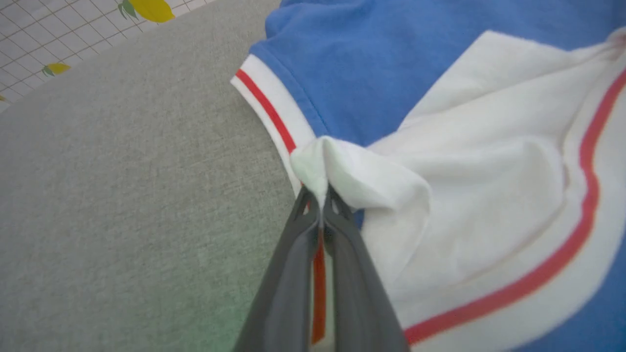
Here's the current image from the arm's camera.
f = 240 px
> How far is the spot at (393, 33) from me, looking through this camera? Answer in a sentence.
The camera sees the spot at (393, 33) at a depth of 5.8 in.
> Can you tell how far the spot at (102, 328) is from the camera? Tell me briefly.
The spot at (102, 328) is at a depth of 3.7 in.
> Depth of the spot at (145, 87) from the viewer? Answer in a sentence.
The range from the camera to the spot at (145, 87) is 6.3 in.
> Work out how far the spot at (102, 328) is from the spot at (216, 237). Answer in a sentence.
The actual distance between the spot at (102, 328) and the spot at (216, 237) is close to 2.4 in.
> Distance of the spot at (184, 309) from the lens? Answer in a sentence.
Measured from the camera, the spot at (184, 309) is 3.6 in away.
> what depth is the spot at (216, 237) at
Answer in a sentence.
The photo places the spot at (216, 237) at a depth of 4.0 in.
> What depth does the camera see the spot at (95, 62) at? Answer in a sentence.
The estimated depth of the spot at (95, 62) from the camera is 8.0 in.
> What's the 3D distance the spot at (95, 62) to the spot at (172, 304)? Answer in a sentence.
In the real scene, the spot at (95, 62) and the spot at (172, 304) are separated by 9.0 in, point to point.
